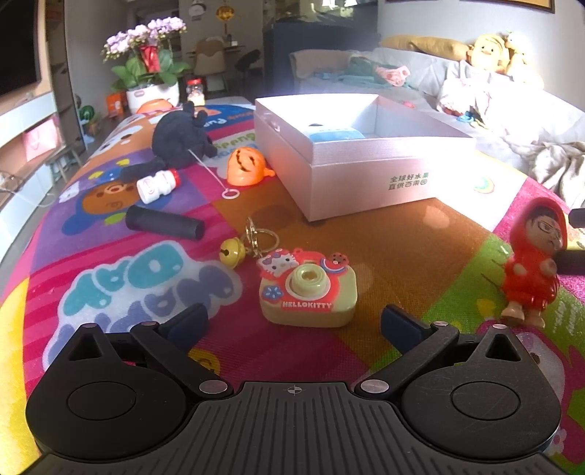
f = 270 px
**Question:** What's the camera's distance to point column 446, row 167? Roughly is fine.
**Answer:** about 24 centimeters

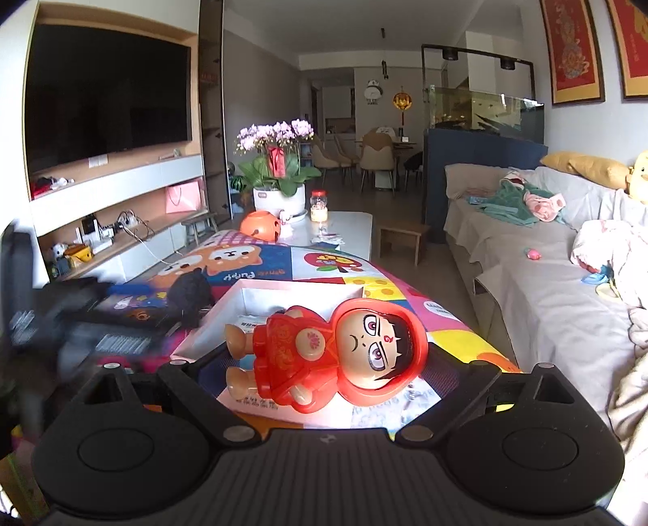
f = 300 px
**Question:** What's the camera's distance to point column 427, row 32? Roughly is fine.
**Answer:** about 336 centimeters

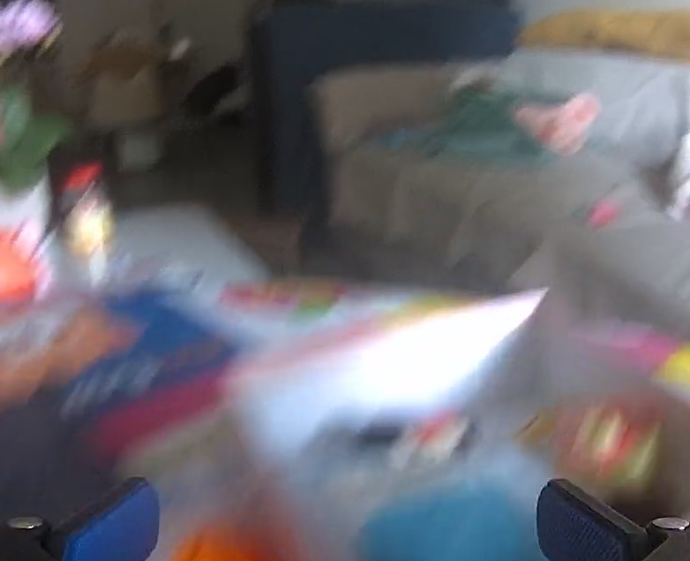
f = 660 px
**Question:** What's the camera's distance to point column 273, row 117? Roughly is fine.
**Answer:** about 218 centimeters

